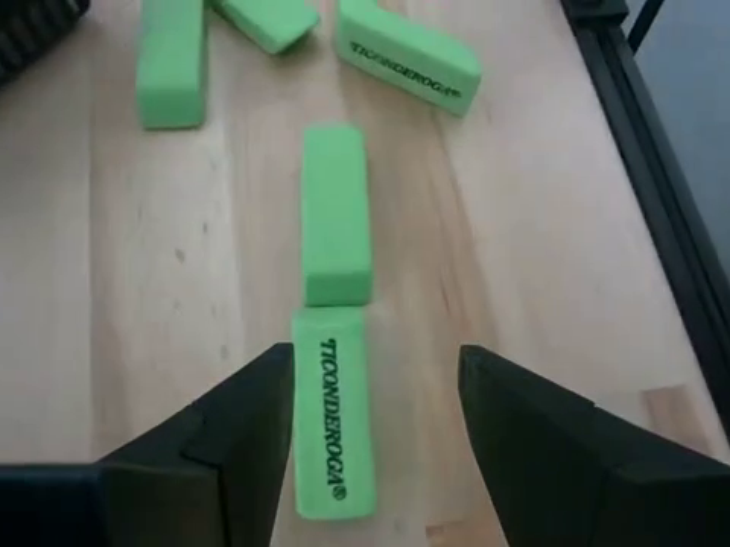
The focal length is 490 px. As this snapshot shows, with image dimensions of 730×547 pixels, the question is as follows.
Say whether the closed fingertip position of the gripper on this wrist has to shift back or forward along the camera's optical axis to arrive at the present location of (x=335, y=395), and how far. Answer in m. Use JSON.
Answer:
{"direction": "forward", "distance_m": 0.028}

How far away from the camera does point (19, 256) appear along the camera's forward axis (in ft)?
0.49

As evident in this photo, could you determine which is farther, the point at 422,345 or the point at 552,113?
the point at 552,113

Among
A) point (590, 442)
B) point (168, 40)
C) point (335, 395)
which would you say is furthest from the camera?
point (168, 40)

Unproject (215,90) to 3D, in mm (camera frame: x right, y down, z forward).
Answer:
(-54, -66, 175)

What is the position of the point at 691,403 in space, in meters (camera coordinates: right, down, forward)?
(0.102, 0.041, 0.160)

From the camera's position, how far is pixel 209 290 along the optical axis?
152 millimetres

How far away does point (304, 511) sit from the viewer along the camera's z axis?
0.422 ft

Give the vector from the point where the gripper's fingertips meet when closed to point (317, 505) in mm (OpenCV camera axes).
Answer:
(-16, 42, 19)

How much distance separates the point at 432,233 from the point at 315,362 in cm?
6.0

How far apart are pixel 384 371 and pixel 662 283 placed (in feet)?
0.33

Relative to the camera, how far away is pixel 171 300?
0.15 meters

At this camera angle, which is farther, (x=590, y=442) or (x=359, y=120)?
(x=359, y=120)

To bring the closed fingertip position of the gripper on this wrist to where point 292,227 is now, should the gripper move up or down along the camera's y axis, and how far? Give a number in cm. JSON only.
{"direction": "up", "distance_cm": 3.5}

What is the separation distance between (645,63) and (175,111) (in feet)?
0.61

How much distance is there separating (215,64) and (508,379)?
15.5 centimetres

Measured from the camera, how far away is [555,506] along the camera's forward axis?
0.07 meters

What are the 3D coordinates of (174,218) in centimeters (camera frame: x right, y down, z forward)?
(-6.3, -1.8, 15.8)

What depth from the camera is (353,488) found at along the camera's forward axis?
131 mm

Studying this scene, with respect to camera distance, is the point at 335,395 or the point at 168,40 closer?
the point at 335,395

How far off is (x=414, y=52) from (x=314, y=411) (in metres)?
0.12

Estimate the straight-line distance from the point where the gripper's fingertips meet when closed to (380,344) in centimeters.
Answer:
4.4

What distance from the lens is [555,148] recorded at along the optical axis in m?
0.18

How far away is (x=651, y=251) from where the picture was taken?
0.573 feet

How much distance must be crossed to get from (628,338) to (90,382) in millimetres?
168

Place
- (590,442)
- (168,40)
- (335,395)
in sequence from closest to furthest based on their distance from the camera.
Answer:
(590,442), (335,395), (168,40)

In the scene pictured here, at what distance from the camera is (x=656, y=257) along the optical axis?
0.571ft
